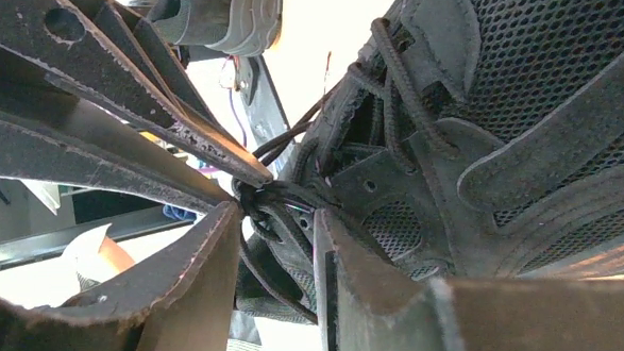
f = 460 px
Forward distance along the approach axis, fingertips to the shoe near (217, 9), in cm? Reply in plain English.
The shoe near (217, 9) lies ahead of the gripper tips, along the gripper axis, by 27.3 centimetres.
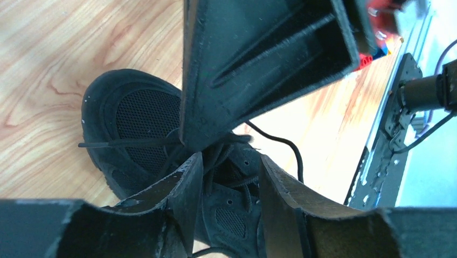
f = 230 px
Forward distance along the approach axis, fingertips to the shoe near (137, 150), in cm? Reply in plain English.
The shoe near (137, 150) lies ahead of the gripper tips, along the gripper axis, by 1.0 centimetres.
